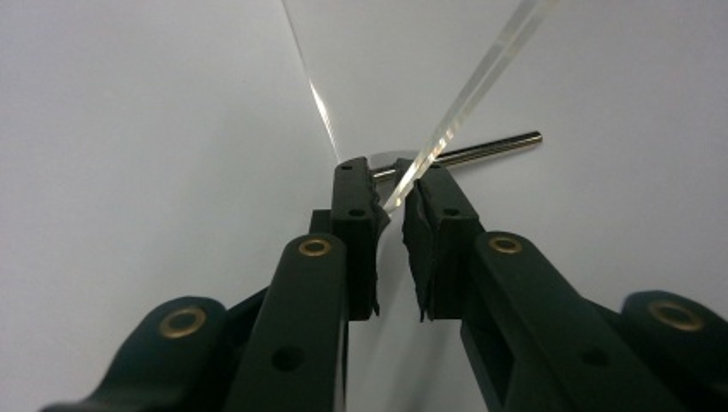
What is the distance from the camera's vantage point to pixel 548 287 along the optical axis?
0.065 meters

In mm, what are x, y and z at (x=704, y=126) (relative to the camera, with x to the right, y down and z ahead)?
(126, -30, 137)

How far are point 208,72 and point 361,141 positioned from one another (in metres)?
0.070

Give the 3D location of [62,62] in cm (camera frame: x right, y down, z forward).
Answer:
(-12.5, -6.0, 15.4)

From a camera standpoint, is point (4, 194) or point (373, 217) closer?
point (373, 217)

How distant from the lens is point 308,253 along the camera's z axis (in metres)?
0.076

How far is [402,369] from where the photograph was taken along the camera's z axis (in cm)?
11.4

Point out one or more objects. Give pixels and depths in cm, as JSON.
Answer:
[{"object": "rod", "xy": [490, 148], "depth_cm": 13.5}]

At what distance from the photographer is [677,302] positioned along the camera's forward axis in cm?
6.3

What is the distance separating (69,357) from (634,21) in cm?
24.2

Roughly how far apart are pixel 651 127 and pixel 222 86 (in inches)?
6.47

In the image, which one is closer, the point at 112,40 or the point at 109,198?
the point at 109,198

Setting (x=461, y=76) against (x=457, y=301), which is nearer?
(x=457, y=301)

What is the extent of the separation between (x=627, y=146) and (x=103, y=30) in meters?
0.216

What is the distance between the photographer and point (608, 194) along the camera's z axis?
12.9cm

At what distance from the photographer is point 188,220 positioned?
0.131 m

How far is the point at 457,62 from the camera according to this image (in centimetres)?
14.8

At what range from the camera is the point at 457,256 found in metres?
0.082
